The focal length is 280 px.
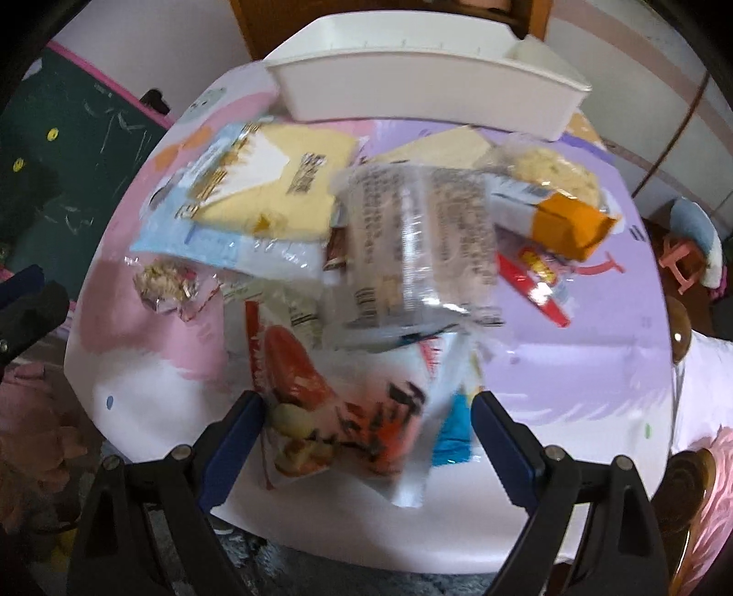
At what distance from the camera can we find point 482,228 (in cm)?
12.5

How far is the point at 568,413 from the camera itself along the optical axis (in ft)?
0.451

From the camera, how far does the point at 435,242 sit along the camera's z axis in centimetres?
12.4

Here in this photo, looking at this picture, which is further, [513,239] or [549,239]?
[513,239]

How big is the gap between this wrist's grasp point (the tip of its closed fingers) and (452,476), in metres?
0.073

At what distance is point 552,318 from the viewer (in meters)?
0.157

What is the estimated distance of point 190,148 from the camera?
0.881ft

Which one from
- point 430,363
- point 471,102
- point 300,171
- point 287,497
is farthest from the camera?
point 471,102

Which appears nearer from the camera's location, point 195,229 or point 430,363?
point 430,363

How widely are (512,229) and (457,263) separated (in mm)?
65

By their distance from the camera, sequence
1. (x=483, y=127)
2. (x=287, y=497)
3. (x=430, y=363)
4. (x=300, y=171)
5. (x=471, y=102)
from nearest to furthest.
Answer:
(x=430, y=363), (x=287, y=497), (x=300, y=171), (x=471, y=102), (x=483, y=127)

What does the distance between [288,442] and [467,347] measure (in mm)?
88

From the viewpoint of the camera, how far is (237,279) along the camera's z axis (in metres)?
0.170

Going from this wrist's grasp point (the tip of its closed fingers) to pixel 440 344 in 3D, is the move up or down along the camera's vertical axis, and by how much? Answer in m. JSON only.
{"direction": "up", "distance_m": 0.024}

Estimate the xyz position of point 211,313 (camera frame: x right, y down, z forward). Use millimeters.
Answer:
(-115, -2, 184)

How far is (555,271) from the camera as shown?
0.511 ft

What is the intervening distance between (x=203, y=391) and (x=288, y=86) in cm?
27.6

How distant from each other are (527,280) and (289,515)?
21.3cm

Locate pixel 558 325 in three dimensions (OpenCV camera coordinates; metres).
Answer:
(0.128, 0.006, 0.156)

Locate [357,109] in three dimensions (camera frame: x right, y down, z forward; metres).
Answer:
(-0.011, -0.205, 0.223)

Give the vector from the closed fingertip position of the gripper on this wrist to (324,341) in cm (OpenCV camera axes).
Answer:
(-2.5, -2.2, 2.6)

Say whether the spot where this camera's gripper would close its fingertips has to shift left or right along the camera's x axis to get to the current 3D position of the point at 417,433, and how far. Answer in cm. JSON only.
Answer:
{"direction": "right", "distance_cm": 1.8}

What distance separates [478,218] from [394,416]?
0.100 meters

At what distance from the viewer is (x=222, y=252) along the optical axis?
0.492ft

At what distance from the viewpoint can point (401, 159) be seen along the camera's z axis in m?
0.193

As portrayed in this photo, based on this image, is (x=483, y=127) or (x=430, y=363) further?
(x=483, y=127)

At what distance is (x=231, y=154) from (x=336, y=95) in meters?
0.127
